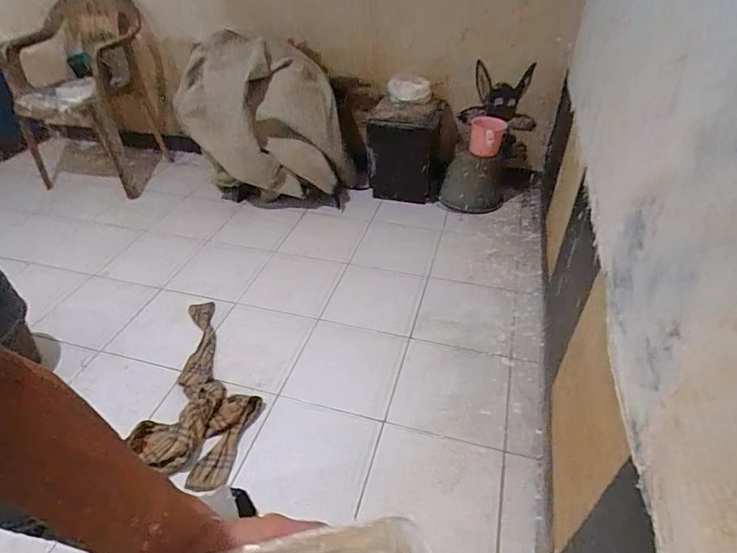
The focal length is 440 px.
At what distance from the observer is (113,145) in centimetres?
187.7

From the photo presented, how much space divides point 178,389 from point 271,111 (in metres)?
1.034

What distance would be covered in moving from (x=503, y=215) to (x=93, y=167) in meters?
1.886

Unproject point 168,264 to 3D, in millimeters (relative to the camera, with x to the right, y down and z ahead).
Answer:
(-947, -57, 2087)

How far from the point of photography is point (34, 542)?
92.7cm

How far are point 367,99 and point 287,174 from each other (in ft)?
1.546

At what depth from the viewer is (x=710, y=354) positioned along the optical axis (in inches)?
16.95

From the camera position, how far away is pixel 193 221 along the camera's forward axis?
2014 millimetres

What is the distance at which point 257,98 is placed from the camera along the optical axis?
1.612 meters

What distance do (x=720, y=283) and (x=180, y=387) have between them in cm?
124.5

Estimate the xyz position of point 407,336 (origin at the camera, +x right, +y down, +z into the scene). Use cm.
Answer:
(12.3, 18.8, 138.3)

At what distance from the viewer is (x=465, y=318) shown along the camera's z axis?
1.443 m

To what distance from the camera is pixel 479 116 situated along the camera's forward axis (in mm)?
2007

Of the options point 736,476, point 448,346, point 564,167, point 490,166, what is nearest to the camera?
point 736,476

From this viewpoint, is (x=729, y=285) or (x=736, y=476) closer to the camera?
(x=736, y=476)

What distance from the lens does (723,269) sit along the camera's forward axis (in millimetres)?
433

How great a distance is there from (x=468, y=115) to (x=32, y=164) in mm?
2040

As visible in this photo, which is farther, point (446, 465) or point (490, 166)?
point (490, 166)

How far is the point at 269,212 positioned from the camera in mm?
1909

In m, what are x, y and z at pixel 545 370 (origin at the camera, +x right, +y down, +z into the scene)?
(0.497, 0.265, 1.237)

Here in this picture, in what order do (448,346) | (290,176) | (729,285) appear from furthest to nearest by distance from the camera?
(290,176), (448,346), (729,285)

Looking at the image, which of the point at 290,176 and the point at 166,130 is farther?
the point at 166,130

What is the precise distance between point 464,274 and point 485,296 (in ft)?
0.400
